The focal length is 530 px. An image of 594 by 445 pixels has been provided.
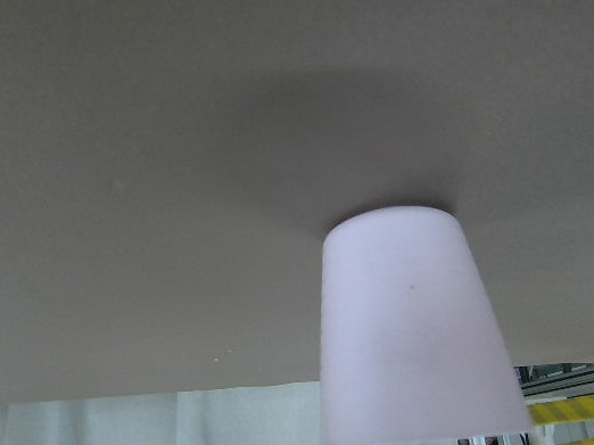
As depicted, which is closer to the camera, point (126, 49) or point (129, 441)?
point (126, 49)

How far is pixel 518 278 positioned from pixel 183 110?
25.2cm

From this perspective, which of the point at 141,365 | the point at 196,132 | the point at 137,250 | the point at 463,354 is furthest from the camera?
the point at 141,365

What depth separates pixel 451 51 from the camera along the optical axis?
12.4cm

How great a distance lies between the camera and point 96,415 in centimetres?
119.0

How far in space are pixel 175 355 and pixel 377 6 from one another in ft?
1.328

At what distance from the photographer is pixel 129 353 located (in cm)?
43.1

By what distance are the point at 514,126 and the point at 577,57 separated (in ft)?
0.101

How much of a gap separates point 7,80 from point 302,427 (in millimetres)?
1251

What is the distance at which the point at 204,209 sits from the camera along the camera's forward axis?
0.193 meters

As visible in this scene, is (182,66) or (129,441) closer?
(182,66)

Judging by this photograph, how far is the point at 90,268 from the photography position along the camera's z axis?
239 millimetres

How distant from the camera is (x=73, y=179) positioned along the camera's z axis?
0.164 m

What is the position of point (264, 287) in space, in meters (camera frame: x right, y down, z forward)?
(-0.018, 0.036, 0.291)

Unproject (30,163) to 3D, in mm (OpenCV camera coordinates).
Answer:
(-78, -17, 154)

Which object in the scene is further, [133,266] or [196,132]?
[133,266]

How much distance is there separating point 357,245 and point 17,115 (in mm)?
120

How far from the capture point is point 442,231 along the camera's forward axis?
19.7 centimetres

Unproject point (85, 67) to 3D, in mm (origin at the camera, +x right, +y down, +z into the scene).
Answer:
(-47, -35, 119)

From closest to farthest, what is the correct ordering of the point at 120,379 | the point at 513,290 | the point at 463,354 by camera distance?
the point at 463,354
the point at 513,290
the point at 120,379

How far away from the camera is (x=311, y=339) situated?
447mm

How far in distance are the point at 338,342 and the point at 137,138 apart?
0.098 meters

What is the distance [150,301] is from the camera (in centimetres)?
29.6
